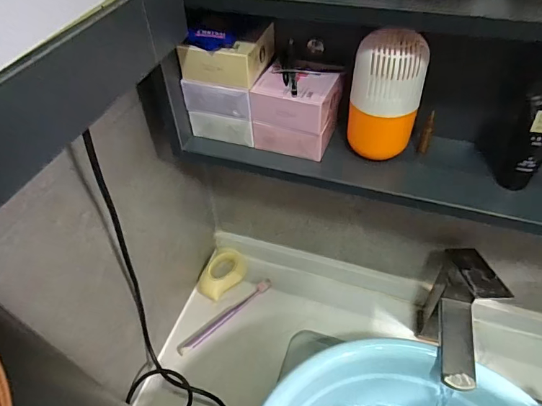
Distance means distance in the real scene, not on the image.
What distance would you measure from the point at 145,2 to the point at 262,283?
0.524 metres

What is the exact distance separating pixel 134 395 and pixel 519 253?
608mm

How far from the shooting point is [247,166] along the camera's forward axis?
46.0 cm

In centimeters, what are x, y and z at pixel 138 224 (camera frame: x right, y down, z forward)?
(-16.6, 2.7, 50.1)

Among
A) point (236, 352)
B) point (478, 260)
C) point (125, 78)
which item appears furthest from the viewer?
point (236, 352)

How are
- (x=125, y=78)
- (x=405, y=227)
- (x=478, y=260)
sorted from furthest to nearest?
(x=405, y=227) > (x=478, y=260) > (x=125, y=78)

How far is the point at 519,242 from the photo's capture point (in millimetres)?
575

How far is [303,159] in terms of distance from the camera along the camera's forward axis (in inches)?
17.58

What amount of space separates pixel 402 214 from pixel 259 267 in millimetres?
285

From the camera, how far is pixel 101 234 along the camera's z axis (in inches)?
17.24

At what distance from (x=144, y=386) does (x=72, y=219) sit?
0.351 m

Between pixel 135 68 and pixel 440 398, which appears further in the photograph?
pixel 440 398

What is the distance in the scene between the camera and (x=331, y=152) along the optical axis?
17.52 inches

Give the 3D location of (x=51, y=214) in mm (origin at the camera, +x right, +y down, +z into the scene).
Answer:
(-198, 11, 361)

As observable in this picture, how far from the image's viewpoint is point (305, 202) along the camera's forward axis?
2.097ft

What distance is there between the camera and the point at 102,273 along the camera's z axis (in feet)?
1.494

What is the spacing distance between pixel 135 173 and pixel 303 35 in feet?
0.805

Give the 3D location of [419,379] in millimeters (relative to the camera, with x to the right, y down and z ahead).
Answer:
(199, 235, 540)

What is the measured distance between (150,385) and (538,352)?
1.992 feet

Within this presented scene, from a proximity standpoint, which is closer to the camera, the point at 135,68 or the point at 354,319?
the point at 135,68

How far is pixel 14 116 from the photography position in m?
0.223

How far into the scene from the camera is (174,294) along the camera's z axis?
658mm

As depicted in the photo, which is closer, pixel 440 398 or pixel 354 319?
pixel 440 398
